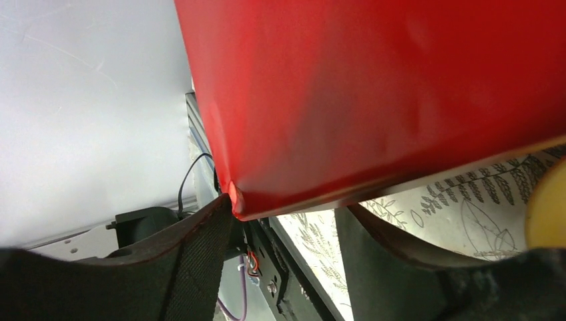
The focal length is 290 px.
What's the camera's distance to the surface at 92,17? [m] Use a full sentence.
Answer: Relative to the camera, the surface at 92,17 sits at a depth of 0.418 m.
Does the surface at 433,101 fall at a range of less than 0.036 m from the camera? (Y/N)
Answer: N
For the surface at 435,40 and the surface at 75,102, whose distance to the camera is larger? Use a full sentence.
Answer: Of the surface at 435,40 and the surface at 75,102, the one with the larger depth is the surface at 75,102.
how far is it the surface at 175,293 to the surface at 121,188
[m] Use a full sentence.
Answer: From the surface at 175,293 to the surface at 121,188 it is 0.632 m.
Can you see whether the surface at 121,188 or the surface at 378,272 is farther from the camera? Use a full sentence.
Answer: Comparing the surface at 378,272 and the surface at 121,188, the more distant object is the surface at 121,188.
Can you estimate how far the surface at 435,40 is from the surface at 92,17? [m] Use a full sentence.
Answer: The distance of the surface at 92,17 from the surface at 435,40 is about 0.506 m.
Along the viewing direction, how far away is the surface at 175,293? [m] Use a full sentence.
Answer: The surface at 175,293 appears at a camera distance of 0.075 m.
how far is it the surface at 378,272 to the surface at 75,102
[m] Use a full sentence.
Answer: The vector from the surface at 378,272 to the surface at 75,102 has a length of 0.563 m.
